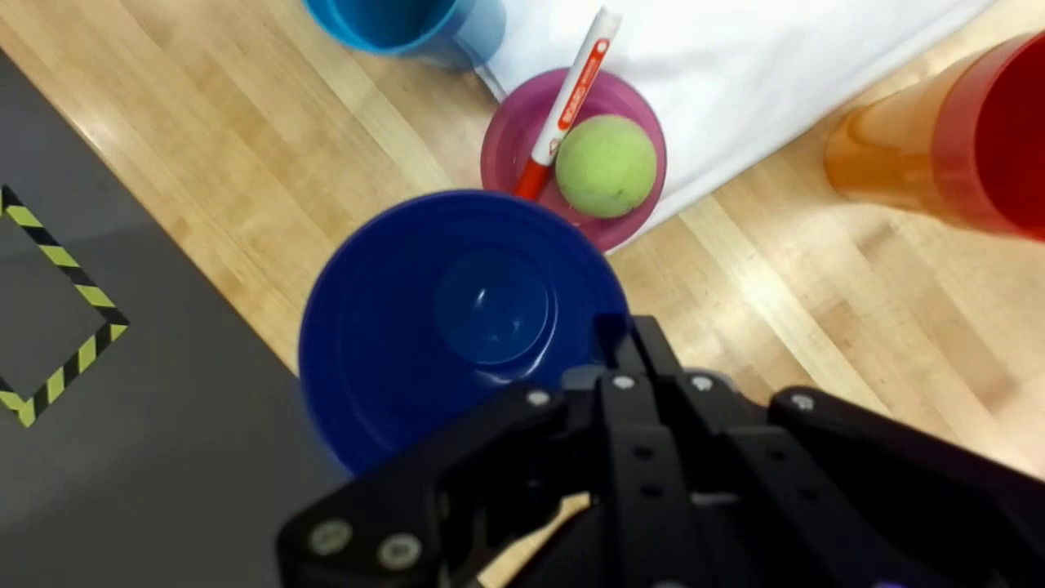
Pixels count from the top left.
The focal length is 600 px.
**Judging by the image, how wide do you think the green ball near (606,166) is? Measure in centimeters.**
Approximately 6 centimeters

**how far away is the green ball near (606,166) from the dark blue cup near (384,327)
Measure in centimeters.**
Approximately 21 centimeters

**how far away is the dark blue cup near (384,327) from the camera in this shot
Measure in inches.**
Approximately 8 inches

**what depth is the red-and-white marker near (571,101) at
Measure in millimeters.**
Approximately 374 millimeters

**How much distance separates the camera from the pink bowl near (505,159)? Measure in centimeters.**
Approximately 41 centimeters

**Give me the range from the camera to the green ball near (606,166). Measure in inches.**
Approximately 14 inches

